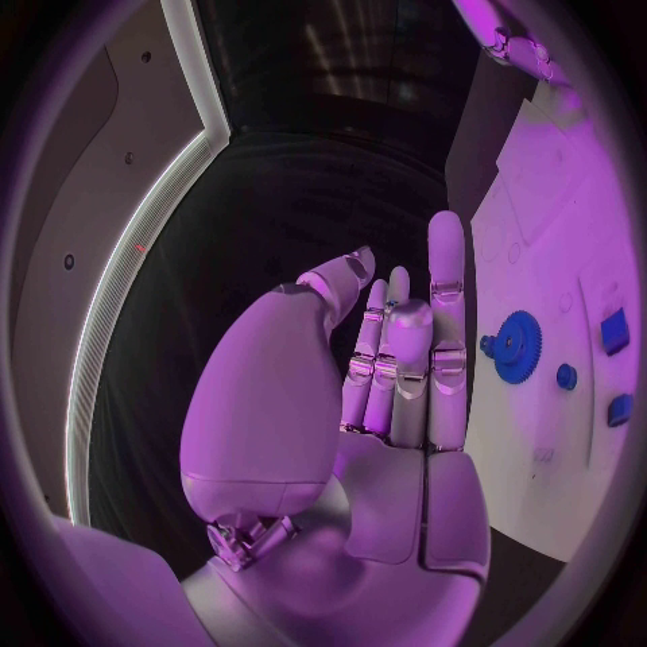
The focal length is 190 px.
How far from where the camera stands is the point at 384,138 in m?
0.87

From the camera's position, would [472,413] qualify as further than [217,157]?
No

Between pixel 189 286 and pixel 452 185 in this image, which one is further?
pixel 189 286

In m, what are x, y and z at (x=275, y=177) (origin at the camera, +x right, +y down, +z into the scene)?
(-0.292, -0.677, 0.912)

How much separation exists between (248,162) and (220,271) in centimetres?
69.3

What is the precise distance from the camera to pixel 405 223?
2.507 ft

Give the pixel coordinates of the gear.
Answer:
(512, 345)

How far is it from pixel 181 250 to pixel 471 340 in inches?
51.55

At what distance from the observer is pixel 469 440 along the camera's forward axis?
7.21 inches

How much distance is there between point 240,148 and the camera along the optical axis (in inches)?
41.69

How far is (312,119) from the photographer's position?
92.2 centimetres

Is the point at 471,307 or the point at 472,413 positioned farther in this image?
the point at 471,307

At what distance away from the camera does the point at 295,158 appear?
0.94 metres

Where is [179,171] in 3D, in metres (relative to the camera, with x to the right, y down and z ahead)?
(-1.054, -0.880, 0.901)

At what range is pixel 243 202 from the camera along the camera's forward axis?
0.89 m

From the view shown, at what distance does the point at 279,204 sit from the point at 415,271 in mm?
699

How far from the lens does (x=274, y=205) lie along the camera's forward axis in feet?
2.80

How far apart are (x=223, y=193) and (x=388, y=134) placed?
1.05 meters
